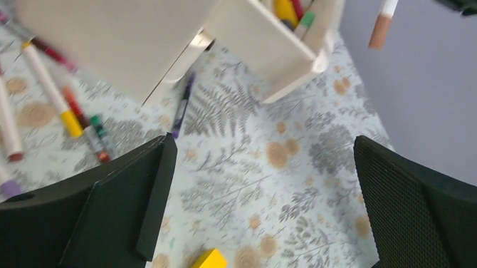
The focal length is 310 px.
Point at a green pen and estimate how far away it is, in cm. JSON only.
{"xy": [95, 120], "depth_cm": 35.8}
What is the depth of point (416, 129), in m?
0.784
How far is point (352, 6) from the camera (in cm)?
87.5
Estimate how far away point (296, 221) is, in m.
0.482
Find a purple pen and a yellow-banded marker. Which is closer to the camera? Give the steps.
Purple pen: pixel (181, 110), depth ≈ 43.3 cm
Yellow-banded marker: pixel (30, 52), depth ≈ 34.8 cm
Compare the depths: 34.8 < 43.3
Answer: yellow-banded marker
